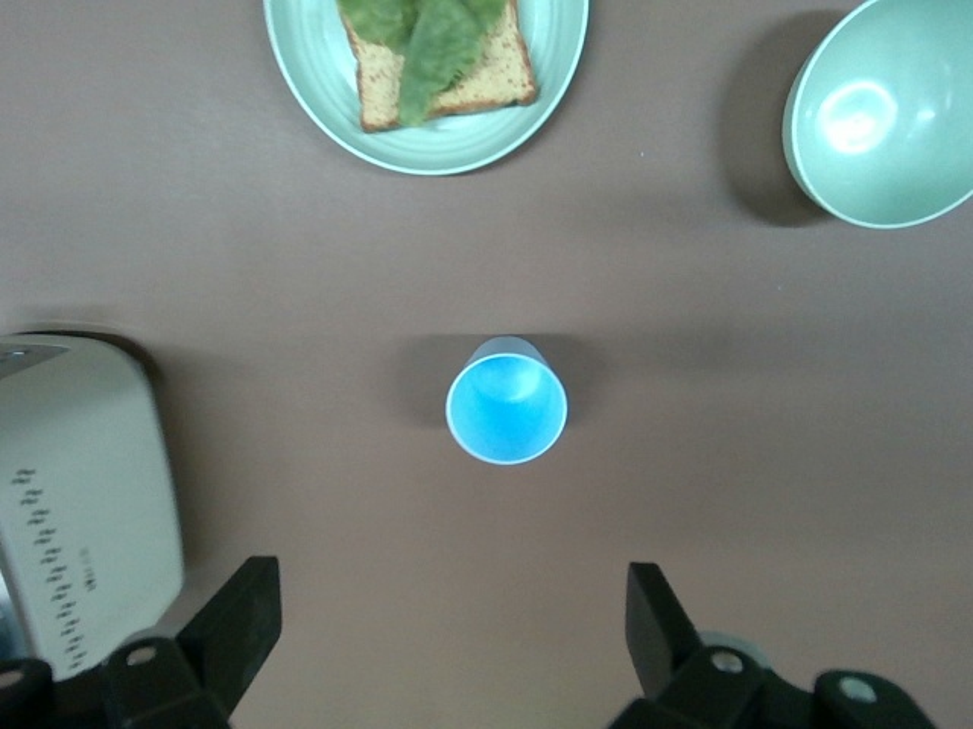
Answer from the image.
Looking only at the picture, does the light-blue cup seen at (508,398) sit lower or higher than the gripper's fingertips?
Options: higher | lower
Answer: higher
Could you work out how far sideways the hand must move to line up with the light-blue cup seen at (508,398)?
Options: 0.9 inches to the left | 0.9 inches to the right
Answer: 0.9 inches to the right
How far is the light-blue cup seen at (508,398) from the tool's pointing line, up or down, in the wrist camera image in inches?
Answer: 0.6 inches up
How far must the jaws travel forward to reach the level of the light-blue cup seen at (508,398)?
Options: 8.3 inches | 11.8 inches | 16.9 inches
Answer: 11.8 inches
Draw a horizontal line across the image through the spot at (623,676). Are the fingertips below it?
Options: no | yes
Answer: no
